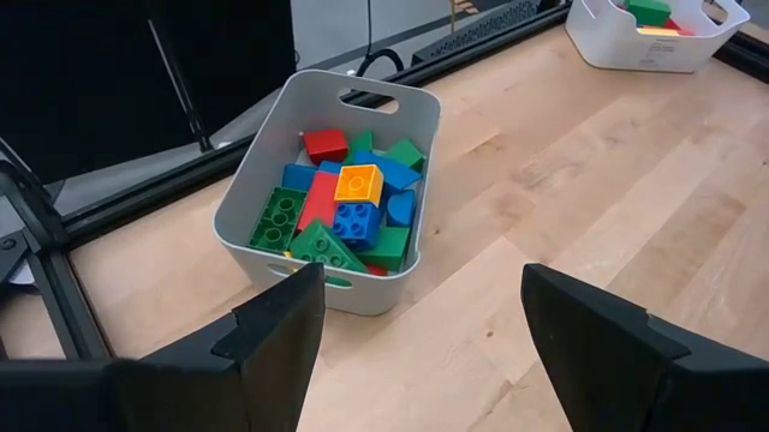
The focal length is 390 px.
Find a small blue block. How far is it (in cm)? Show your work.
Pixel: (358, 216)
Edge pixels: (333, 226), (379, 226)
Apparent size = 379 - 333 = 46 px
Physical size ≈ 3.7 cm
Depth = focal length * physical size / apparent size = 390 * 3.7 / 46 = 31.4 cm
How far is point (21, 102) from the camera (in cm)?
116.0
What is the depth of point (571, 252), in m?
0.363
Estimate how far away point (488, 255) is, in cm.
35.3
